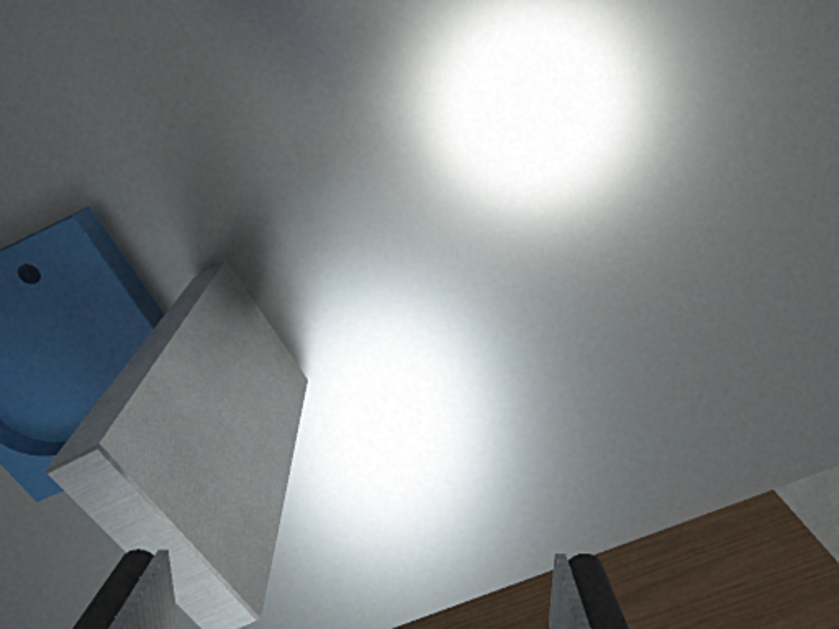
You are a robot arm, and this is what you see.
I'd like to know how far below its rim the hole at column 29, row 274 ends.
Approx. 0.9 cm.

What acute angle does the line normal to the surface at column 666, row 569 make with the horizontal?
Approx. 0°.

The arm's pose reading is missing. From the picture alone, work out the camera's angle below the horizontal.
Approx. 65°.

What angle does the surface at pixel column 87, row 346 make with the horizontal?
Approx. 0°.

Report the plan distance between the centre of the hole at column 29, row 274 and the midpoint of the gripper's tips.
Approx. 13.7 cm.

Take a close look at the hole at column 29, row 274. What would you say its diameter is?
Approx. 0.9 cm.

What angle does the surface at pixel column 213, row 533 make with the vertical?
Approx. 0°.

